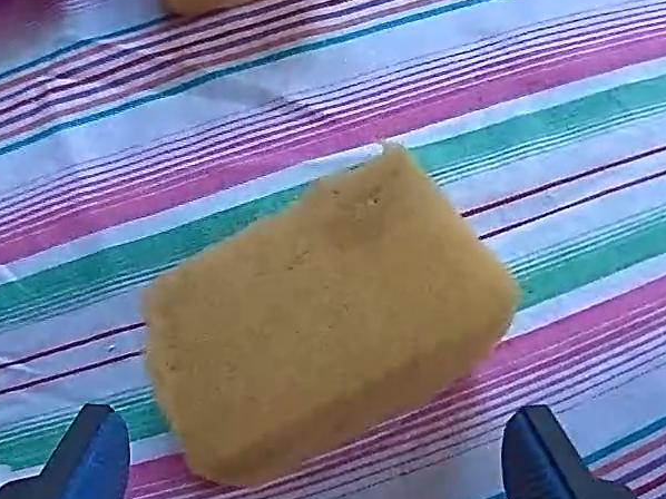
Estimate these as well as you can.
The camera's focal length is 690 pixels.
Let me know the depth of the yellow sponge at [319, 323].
around 14.7 centimeters
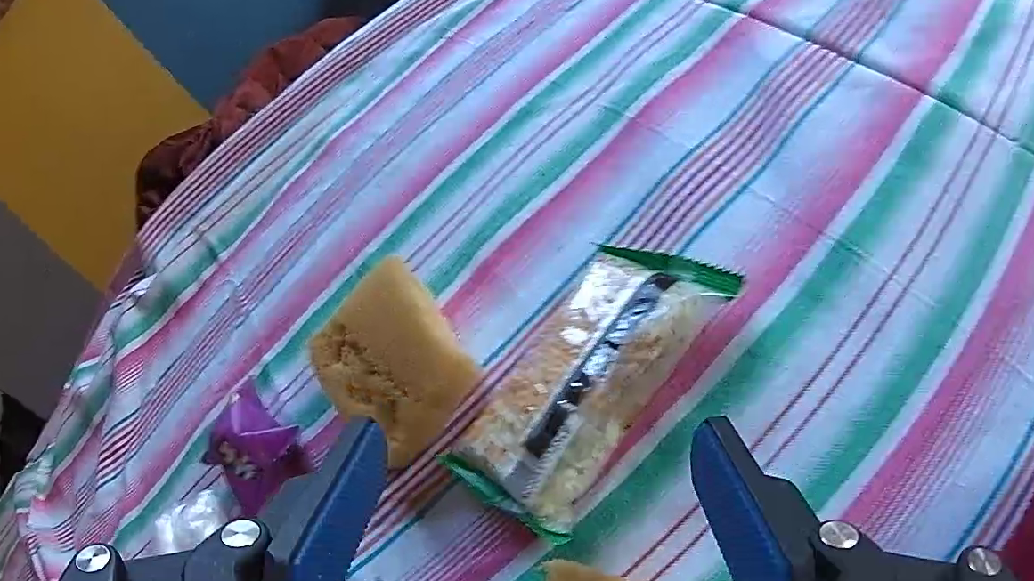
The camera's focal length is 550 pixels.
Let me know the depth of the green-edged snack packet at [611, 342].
around 17.5 centimeters
